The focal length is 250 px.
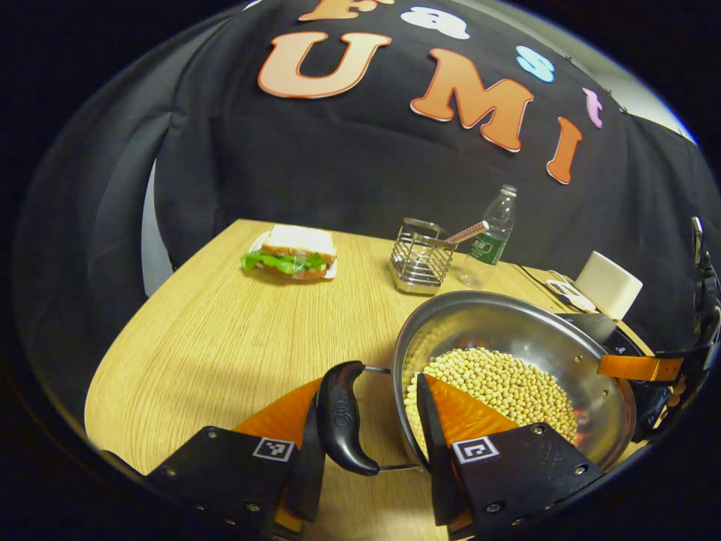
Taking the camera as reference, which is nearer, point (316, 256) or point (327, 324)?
point (327, 324)

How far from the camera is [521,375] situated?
205mm

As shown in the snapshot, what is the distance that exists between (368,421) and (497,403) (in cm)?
12.7

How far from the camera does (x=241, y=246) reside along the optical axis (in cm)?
39.1

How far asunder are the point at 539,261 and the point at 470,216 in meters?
0.42

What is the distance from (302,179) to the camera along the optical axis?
1.875 ft

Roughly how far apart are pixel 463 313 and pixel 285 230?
292 millimetres

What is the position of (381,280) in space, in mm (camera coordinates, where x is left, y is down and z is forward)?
(-35, 19, 389)

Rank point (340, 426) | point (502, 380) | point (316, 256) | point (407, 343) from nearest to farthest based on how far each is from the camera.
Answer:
point (340, 426) → point (407, 343) → point (502, 380) → point (316, 256)

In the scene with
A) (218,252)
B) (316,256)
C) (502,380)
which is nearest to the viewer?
(502,380)

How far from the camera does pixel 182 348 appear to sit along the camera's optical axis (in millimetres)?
172

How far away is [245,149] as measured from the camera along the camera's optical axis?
1.655ft

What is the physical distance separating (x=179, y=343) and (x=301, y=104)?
0.61 meters

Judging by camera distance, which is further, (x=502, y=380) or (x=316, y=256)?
(x=316, y=256)

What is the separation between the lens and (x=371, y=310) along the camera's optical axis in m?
0.31

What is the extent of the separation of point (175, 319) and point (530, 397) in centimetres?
39.4

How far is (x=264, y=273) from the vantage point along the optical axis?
331 mm

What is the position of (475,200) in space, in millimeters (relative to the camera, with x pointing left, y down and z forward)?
(-334, -237, 622)

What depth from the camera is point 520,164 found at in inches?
21.48

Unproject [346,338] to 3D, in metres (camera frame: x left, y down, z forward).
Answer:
(0.015, 0.083, 0.249)

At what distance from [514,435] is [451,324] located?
173 millimetres

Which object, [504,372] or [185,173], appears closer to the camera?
[504,372]

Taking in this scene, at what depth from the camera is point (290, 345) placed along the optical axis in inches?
8.71
